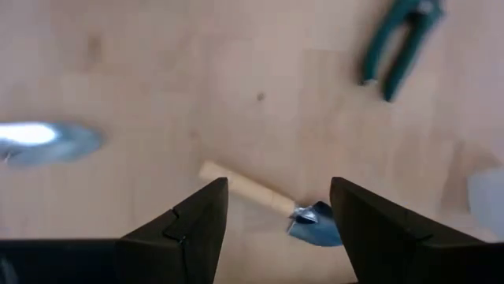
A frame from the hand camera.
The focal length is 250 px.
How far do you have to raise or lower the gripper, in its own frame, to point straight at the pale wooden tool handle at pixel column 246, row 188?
down: 6.4 centimeters
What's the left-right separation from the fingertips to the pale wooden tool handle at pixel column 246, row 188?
left: 1.8 centimeters
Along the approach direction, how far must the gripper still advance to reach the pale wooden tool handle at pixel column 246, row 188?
10.8 centimeters
